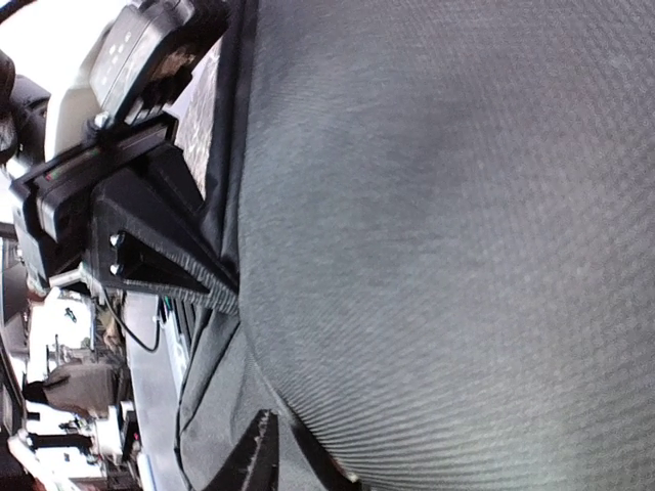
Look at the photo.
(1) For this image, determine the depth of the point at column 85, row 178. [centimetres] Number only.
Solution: 11.7
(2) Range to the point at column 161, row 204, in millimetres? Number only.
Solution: 135
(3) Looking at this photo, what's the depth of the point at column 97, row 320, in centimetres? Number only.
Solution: 292.4
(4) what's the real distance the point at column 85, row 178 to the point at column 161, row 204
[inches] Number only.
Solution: 1.3
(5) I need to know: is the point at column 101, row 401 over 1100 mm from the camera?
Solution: Yes
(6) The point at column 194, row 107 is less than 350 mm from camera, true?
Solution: No
